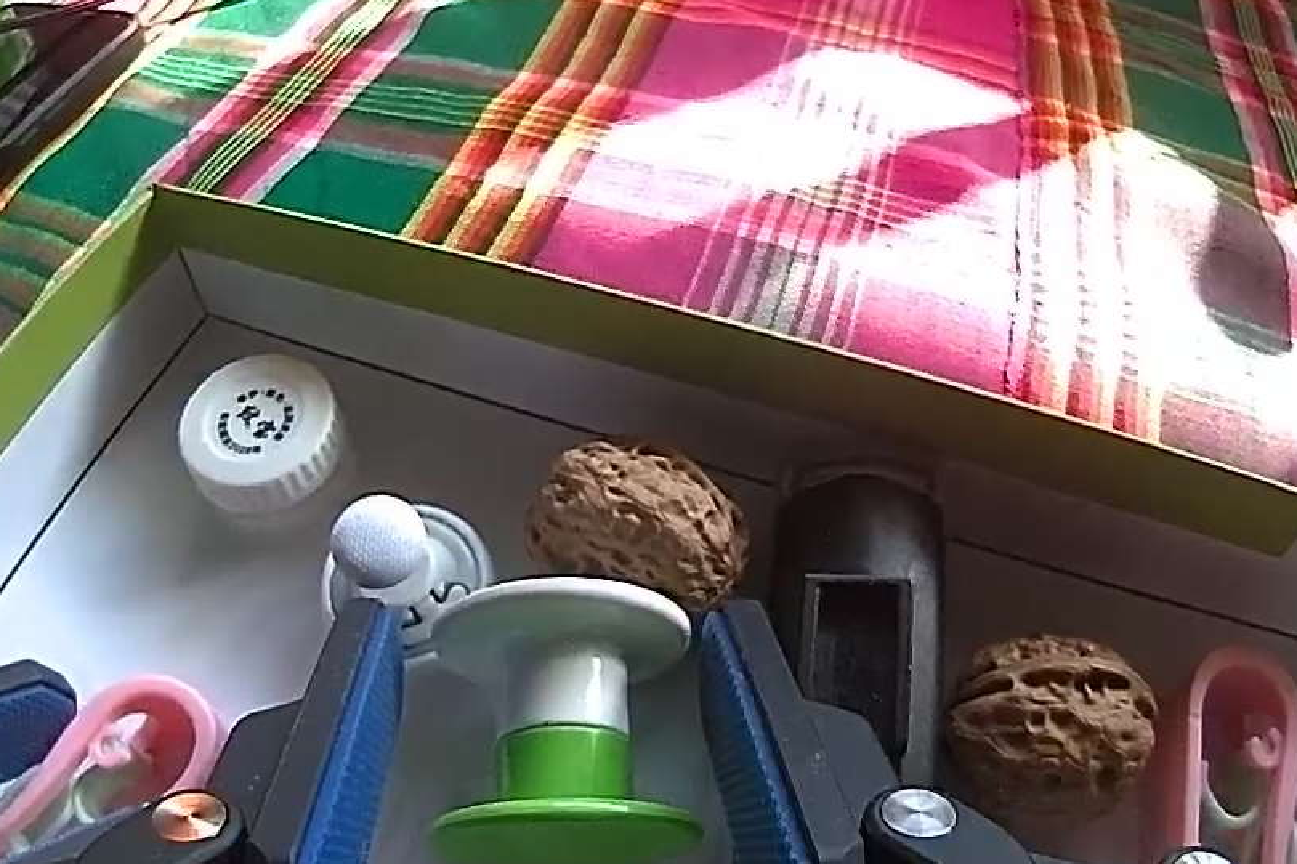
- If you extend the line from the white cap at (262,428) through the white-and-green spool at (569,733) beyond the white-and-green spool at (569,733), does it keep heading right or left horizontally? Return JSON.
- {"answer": "right"}
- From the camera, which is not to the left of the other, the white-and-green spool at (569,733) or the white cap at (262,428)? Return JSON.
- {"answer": "the white-and-green spool"}
